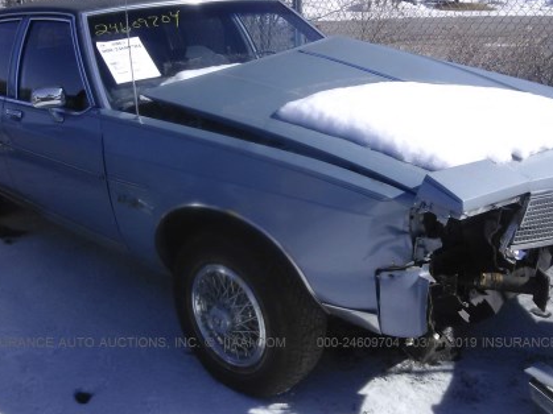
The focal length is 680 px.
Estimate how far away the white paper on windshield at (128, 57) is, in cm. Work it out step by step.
Endpoints: (96, 42), (160, 76)
Real size ~ 39.5 cm
Apparent size = sqrt((160 - 96)**2 + (76 - 42)**2) = 72 px
Distance = focal length * real size / apparent size = 680 * 39.5 / 72 = 373.1 cm
